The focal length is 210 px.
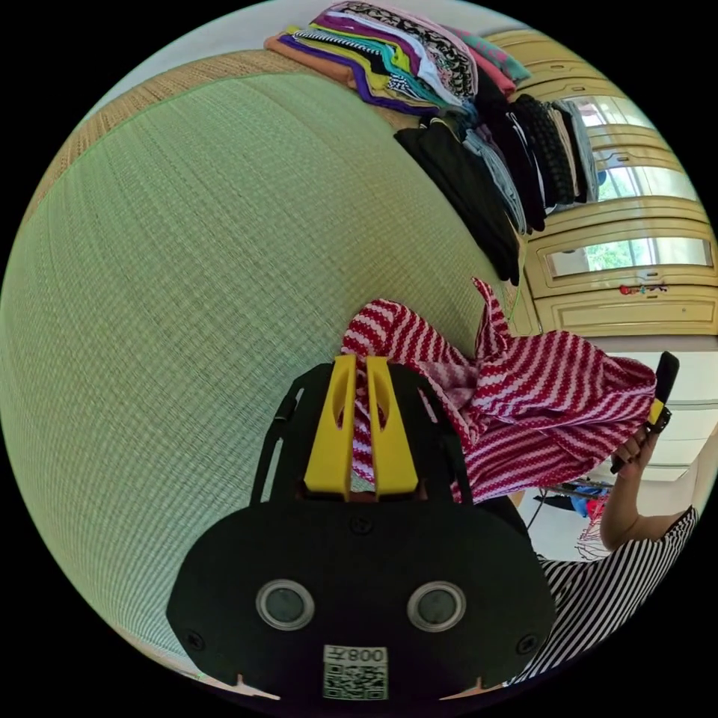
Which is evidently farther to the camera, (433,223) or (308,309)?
(433,223)

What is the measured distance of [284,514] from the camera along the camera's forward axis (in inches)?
1.88

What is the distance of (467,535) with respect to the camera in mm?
42

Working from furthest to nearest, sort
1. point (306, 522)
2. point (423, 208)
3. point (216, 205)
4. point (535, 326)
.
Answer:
1. point (535, 326)
2. point (423, 208)
3. point (216, 205)
4. point (306, 522)

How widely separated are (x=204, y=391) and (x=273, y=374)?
0.05 meters

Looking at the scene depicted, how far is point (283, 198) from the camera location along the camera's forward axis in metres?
0.14

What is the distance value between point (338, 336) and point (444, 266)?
0.630 ft

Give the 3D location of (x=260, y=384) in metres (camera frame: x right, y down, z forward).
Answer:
(-0.072, 0.013, 0.136)

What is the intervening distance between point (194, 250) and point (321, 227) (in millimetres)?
108

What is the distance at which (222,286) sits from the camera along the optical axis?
0.12 meters

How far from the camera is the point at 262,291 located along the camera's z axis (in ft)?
0.45

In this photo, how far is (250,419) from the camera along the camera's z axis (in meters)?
0.13

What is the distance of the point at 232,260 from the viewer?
125 millimetres

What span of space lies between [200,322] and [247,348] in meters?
0.04

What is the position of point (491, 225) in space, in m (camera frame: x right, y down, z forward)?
(0.247, -0.270, 0.309)

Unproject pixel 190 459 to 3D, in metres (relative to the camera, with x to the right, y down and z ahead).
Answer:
(-0.119, 0.065, 0.106)

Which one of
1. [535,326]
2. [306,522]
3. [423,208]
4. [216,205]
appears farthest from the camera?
[535,326]

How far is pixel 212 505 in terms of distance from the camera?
109 mm

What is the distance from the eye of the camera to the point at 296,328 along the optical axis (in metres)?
0.15

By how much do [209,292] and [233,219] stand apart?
0.06m

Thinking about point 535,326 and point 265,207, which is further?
point 535,326

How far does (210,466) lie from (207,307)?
109 mm

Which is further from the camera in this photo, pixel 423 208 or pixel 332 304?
pixel 423 208
